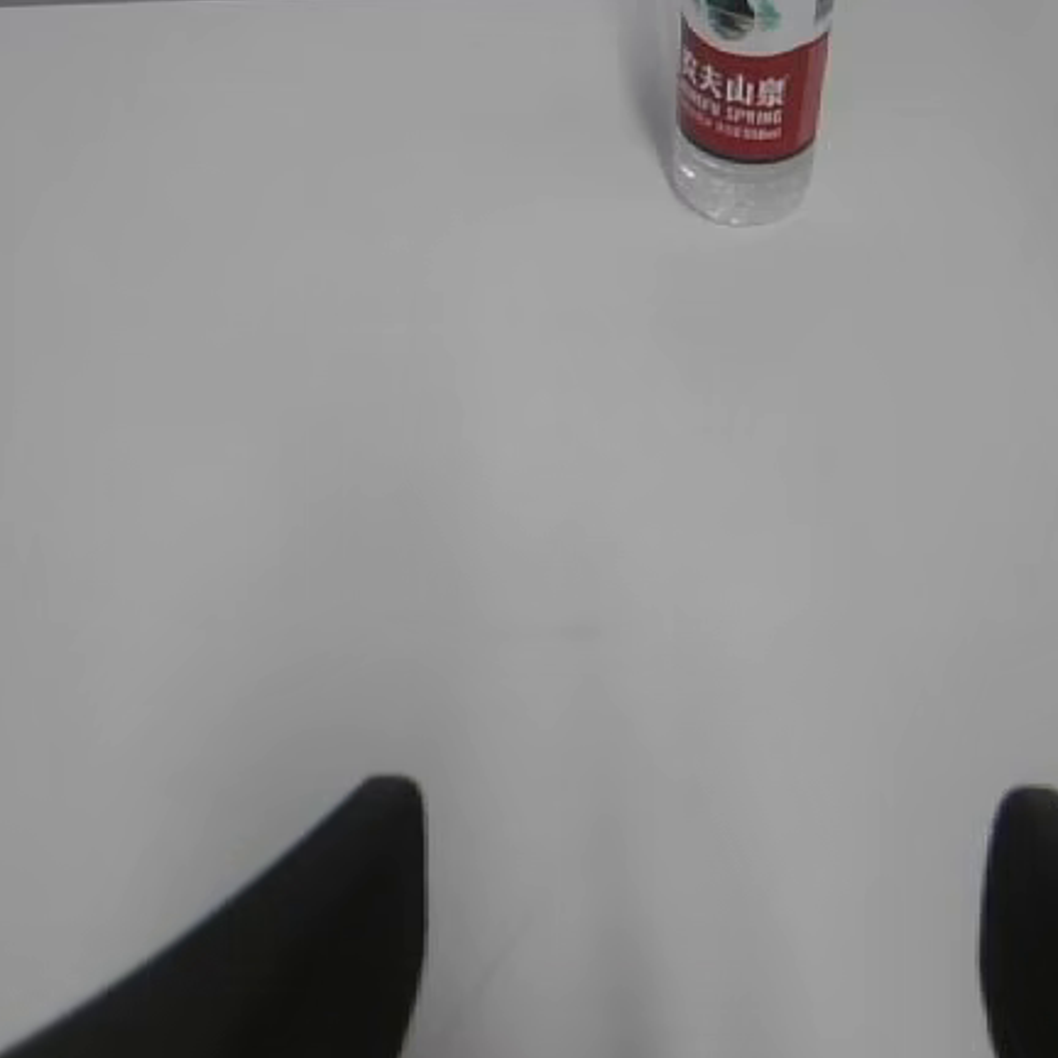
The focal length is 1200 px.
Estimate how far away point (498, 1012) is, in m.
0.318
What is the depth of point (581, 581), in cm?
40.7
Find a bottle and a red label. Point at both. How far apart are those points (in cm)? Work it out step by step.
Bottle: at (753, 28), depth ~ 45.9 cm
Red label: at (748, 106), depth ~ 48.5 cm
Gap across the image ~ 2.1 cm
Depth gap = 48.5 - 45.9 = 2.6 cm
Straight-line distance = sqrt(gap across the image**2 + depth gap**2) = sqrt(2.1**2 + 2.6**2) = 3.3 cm
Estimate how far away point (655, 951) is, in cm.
32.9
